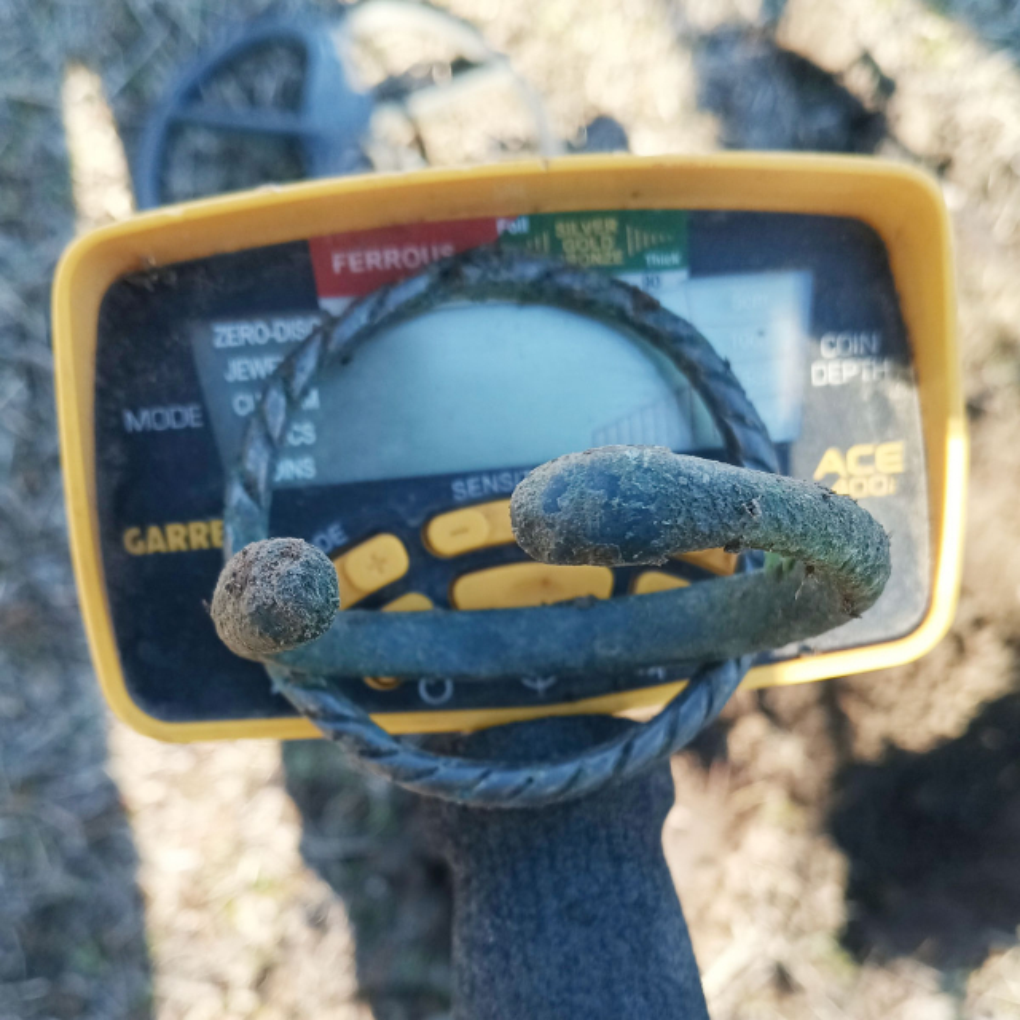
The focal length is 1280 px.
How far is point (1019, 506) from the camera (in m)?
0.250
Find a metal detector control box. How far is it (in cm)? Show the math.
Pixel: (494, 405)
Edge pixels: (67, 469), (953, 341)
Apparent span = √((953 - 67)² + (469 - 341)²) = 895 px
Actual span ≈ 13.9 cm
Depth = focal length × actual span / apparent span = 1280 × 13.9 / 895 = 19.9 cm
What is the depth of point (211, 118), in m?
0.267
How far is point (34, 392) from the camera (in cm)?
27.1
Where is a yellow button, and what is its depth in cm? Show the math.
Pixel: (529, 585)
Edge pixels: (453, 592), (611, 579)
Apparent span = √((611 - 453)² + (592 - 579)²) = 159 px
Actual span ≈ 2.5 cm
Depth = focal length × actual span / apparent span = 1280 × 2.5 / 159 = 20.1 cm
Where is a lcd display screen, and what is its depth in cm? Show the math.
Pixel: (509, 381)
Edge pixels: (212, 410), (805, 353)
Apparent span = √((805 - 212)² + (410 - 353)²) = 596 px
Actual span ≈ 9.2 cm
Depth = focal length × actual span / apparent span = 1280 × 9.2 / 596 = 19.8 cm
